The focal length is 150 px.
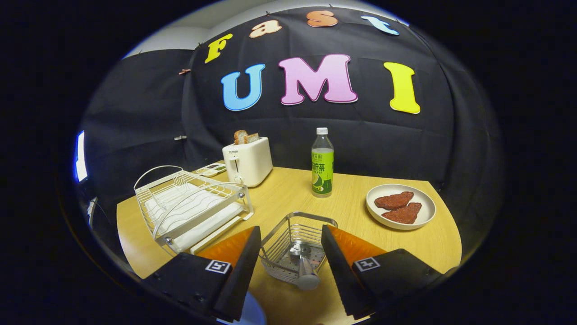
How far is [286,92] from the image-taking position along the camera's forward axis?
1.941ft

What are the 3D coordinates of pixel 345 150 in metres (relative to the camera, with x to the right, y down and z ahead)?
(0.229, -0.087, 0.601)

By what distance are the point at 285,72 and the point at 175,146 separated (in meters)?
0.989

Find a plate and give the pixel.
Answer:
(421, 209)

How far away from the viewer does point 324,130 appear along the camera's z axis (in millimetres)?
355

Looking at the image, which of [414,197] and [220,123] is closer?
[414,197]

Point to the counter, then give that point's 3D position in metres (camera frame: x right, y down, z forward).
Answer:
(288, 189), at (-0.011, 0.078, 0.470)

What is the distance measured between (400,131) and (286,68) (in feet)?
1.994

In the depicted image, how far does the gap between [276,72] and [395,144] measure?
664mm

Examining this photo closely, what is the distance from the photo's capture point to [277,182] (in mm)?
532

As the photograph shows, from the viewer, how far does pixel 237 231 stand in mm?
282

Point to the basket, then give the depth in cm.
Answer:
(295,246), 22.4 cm

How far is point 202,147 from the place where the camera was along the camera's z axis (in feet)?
3.084

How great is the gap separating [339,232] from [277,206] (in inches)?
10.70

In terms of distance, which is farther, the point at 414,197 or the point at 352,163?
the point at 352,163

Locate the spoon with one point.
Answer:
(306,271)

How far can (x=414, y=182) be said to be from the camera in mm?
400

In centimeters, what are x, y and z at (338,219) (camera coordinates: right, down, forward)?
(10.4, 13.0, 30.1)

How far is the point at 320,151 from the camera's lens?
0.360 m

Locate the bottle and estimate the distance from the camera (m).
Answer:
[323,168], 0.370 m

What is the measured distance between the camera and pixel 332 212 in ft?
1.075

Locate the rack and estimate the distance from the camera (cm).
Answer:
(191,205), 36.0 cm

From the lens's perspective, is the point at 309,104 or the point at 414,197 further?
the point at 309,104
